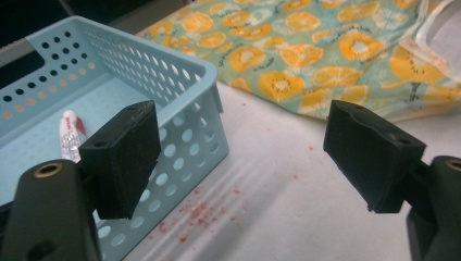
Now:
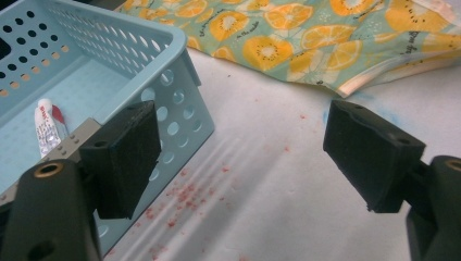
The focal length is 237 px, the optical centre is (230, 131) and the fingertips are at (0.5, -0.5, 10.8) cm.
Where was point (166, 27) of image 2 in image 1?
[195, 59]
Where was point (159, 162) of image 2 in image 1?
[177, 179]
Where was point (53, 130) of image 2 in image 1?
[76, 140]
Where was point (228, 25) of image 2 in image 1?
[246, 59]
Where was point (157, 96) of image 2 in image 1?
[186, 120]
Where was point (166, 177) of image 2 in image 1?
[181, 194]
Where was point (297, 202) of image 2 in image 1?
[304, 228]
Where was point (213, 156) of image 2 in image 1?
[226, 177]
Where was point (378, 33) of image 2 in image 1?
[384, 80]
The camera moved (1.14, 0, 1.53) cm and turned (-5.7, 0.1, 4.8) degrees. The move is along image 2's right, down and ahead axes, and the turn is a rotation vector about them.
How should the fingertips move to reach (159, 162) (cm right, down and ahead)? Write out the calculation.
Same point in image 1: (177, 179)
Lens distortion: small
Corrected for the turn = (177, 179) rotated by (5.7, -0.1, -4.8) degrees = (181, 159)
Shift in x = 181 - 159 = 22 px
Pixels from centre = 181 - 230 = -49 px
Depth = (focal length × move right - pixels from centre × move ahead) / shift = (237 × 1.14 - (-49) × 1.53) / 22 = (270.18 - (-74.97)) / 22 = 345.15 / 22 = 15.7 cm
Right of the camera = (x - centre x) × depth / focal length = (159 - 230) × 15.7 / 237 = -4.7 cm
Down from the camera = (y - centre y) × depth / focal length = (162 - 131) × 15.7 / 237 = 2.1 cm
Offset = (right, down, depth) - fingertips = (-4.7, 2.1, 15.7) - (0.5, -0.5, 10.8) = (-5.2, 2.6, 4.9) cm
Would the fingertips close on that exact spot? no
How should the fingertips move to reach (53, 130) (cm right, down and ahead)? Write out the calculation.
Same point in image 1: (76, 140)
Lens distortion: small
Corrected for the turn = (76, 140) rotated by (5.7, -0.1, -4.8) degrees = (76, 129)
Shift in x = 76 - 53 = 23 px
Pixels from centre = 76 - 230 = -154 px
Depth = (focal length × move right - pixels from centre × move ahead) / shift = (237 × 1.14 - (-154) × 1.53) / 23 = (270.18 - (-235.62)) / 23 = 505.8 / 23 = 22.0 cm
Right of the camera ≈ -16.7 cm
Down from the camera ≈ 0.0 cm
Offset = (right, down, depth) - fingertips = (-16.7, 0.0, 22.0) - (0.5, -0.5, 10.8) = (-17.2, 0.5, 11.2) cm
Would the fingertips close on that exact spot? no
